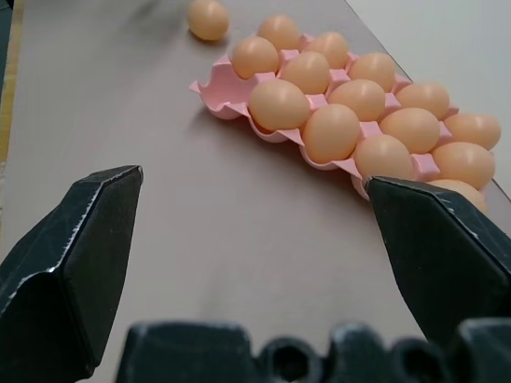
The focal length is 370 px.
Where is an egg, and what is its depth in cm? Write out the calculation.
Location: (363, 96)
Opposite edges: (340, 86), (383, 110)
Size in the image = √((383 − 340)² + (110 − 86)²) = 49 px
True size ≈ 3.8 cm
Depth = focal length × true size / size in the image = 370 × 3.8 / 49 = 28.7 cm
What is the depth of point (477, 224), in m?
0.066
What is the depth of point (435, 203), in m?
0.072
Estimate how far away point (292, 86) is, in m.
0.276
